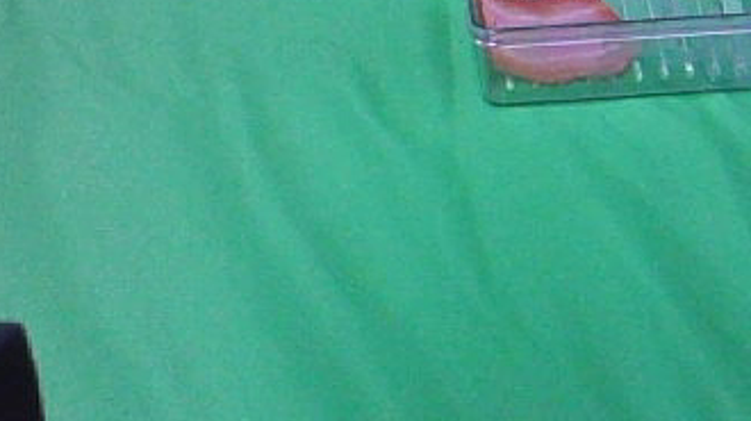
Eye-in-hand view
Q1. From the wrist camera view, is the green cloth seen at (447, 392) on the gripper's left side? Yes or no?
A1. yes

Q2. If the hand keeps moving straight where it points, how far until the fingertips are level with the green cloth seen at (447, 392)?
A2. The green cloth seen at (447, 392) is 22 centimeters ahead.

